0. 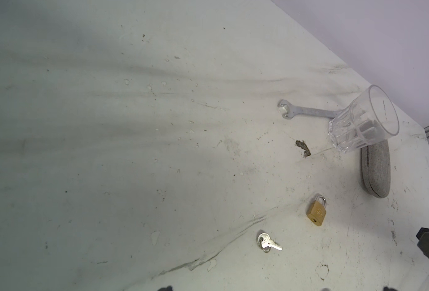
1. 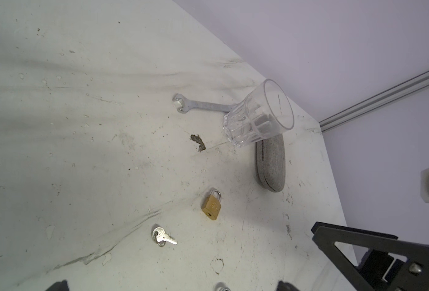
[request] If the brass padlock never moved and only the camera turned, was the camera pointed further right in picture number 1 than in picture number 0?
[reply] yes
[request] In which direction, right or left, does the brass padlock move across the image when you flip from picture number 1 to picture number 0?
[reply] right
